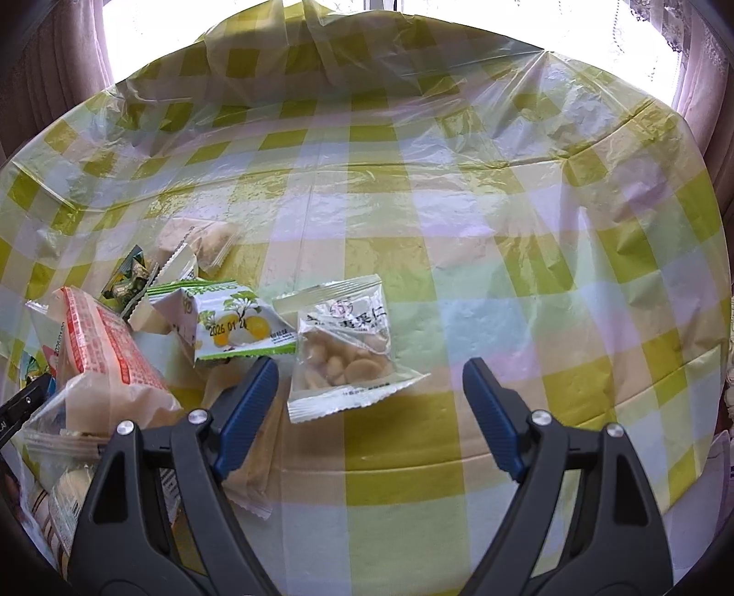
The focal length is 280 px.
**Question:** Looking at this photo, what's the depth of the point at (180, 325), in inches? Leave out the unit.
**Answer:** 5

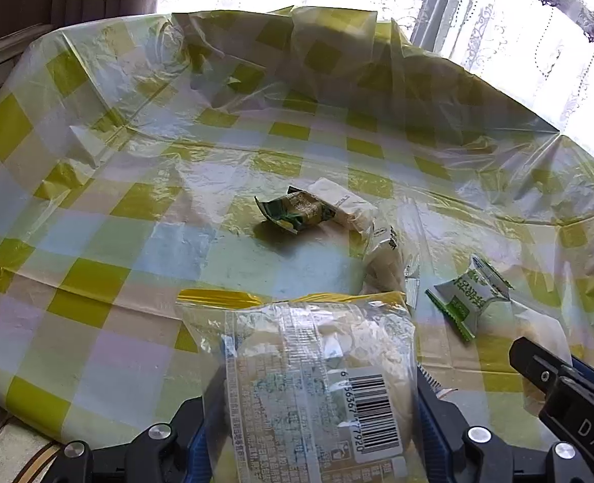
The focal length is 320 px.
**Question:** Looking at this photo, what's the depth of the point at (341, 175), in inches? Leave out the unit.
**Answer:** 15

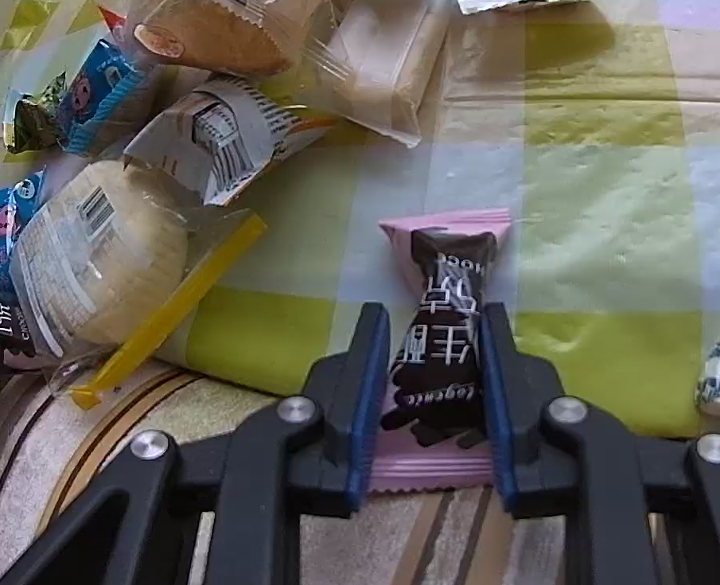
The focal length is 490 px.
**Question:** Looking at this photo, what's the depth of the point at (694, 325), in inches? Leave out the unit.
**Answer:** 5

